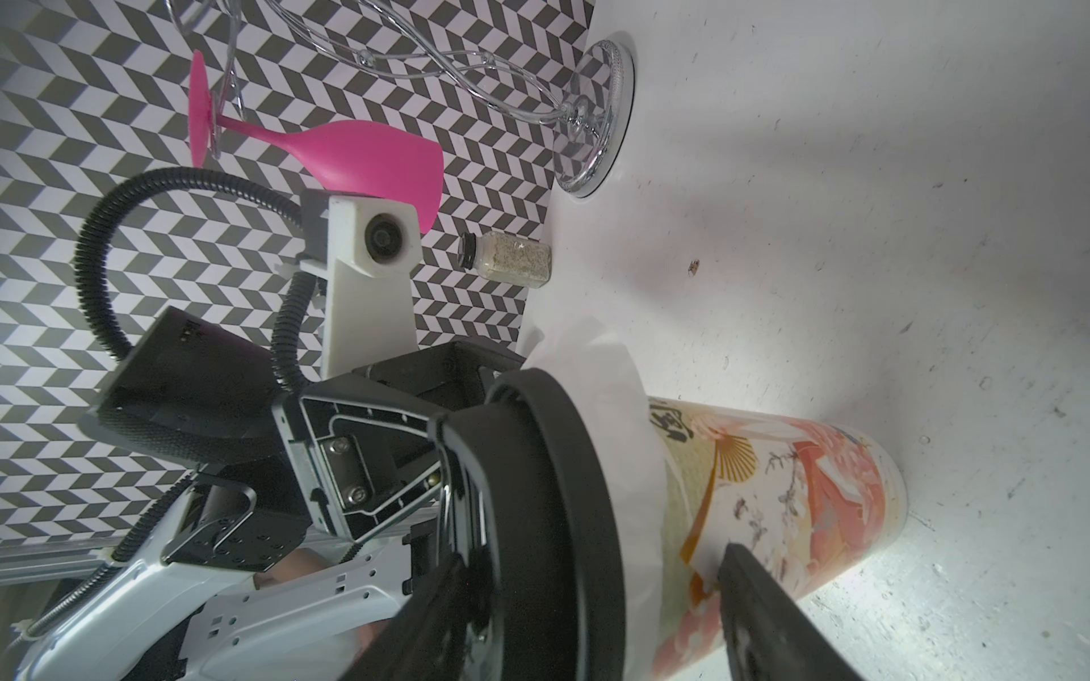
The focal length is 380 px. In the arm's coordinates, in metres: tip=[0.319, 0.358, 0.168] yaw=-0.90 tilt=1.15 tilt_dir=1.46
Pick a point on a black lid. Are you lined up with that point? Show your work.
Black lid: at (471, 251)
Where the gripper would land if lowered vertically: (562, 565)
Error right in the image ≈ -0.336 m
Error up in the image ≈ 0.241 m
Image right, in the arm's axes = (cos(yaw), sin(yaw)) = (cos(-0.90), sin(-0.90)) = (0.622, -0.783)
Image up, in the arm's axes = (-sin(yaw), cos(yaw)) = (0.783, 0.622)
Move = error right × image right + error up × image up = -0.336 × (0.622, -0.783) + 0.241 × (0.783, 0.622) = (-0.020, 0.413) m
New position = tip + move = (0.319, 0.358) + (-0.020, 0.413) = (0.299, 0.771) m
Distance to move = √((-0.020)² + 0.413²) = 0.413 m
Lined up (within 0.02 m)? 0.413 ≥ 0.02, so no
